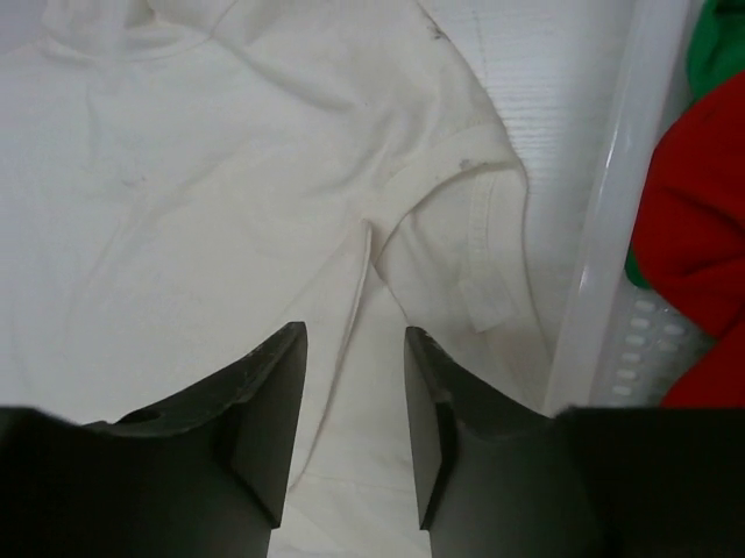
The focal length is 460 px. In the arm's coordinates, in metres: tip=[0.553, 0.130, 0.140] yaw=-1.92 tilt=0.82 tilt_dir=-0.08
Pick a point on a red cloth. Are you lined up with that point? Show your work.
Red cloth: pixel (689, 233)
Where the gripper would land if lowered straight down: (420, 292)
Error right in the image ≈ 0.115 m
Error up in the image ≈ 0.035 m
Image right, in the arm's axes = (cos(yaw), sin(yaw)) = (cos(-1.92), sin(-1.92)) = (-0.342, -0.940)
Image up, in the arm's axes = (-sin(yaw), cos(yaw)) = (0.940, -0.342)
Move = error right × image right + error up × image up = 0.115 × (-0.342, -0.940) + 0.035 × (0.940, -0.342) = (-0.006, -0.120) m
Goal = tip + move = (0.553, 0.130) + (-0.006, -0.120) = (0.547, 0.010) m
Length of the move = √((-0.006)² + (-0.120)²) = 0.120 m
Lined up (within 0.02 m)? 0.120 ≥ 0.02, so no
